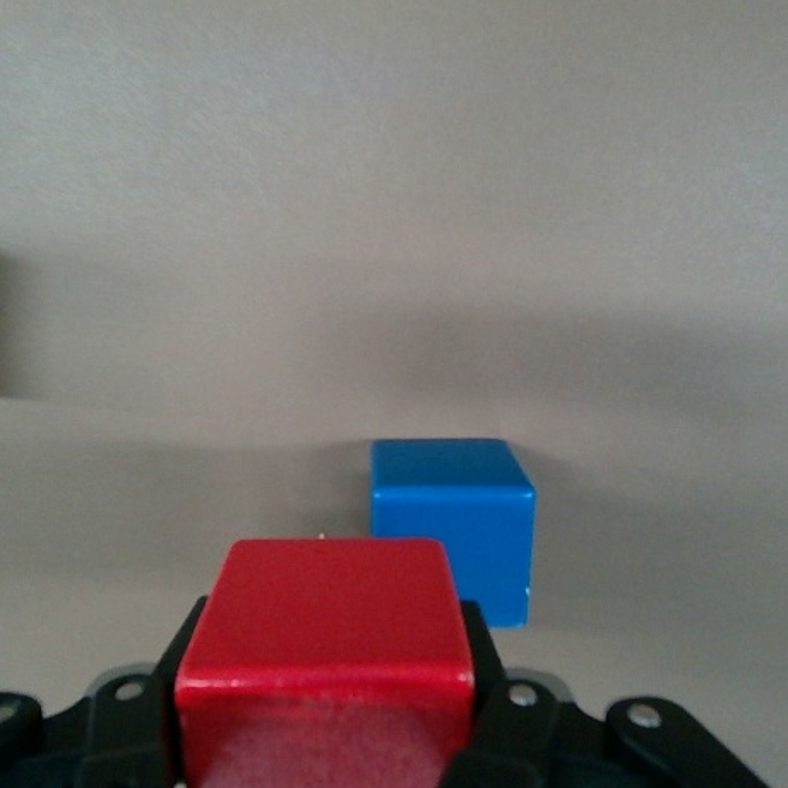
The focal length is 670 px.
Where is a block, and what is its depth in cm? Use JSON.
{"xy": [324, 684], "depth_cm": 11.2}
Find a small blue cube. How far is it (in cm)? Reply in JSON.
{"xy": [461, 494], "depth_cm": 19.9}
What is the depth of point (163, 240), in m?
0.22
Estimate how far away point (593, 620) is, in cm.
26.2
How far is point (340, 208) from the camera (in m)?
0.22
